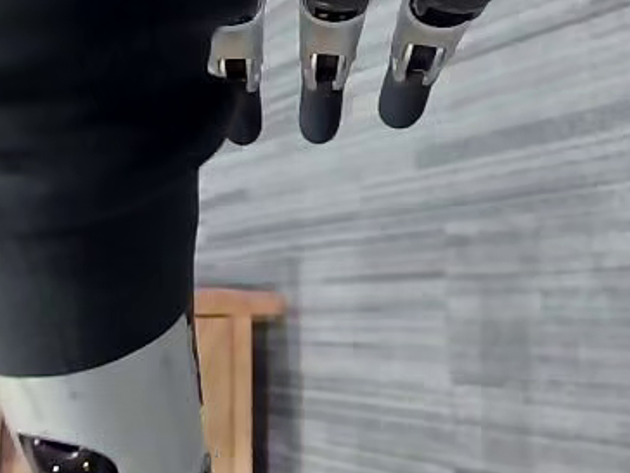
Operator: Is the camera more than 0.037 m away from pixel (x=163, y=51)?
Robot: Yes
